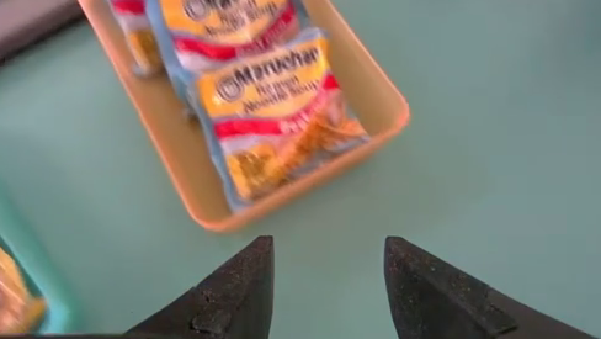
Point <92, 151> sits 34.9 cm from the camera.
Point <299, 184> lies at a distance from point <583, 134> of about 29.7 cm.
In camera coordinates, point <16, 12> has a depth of 38.3 cm.
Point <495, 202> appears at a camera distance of 36.1 cm.
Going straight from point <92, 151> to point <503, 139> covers 37.9 cm.
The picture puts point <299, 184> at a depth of 29.4 cm.
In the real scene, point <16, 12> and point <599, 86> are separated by 58.6 cm, point to point.
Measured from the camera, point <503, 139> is 38.4 cm away.
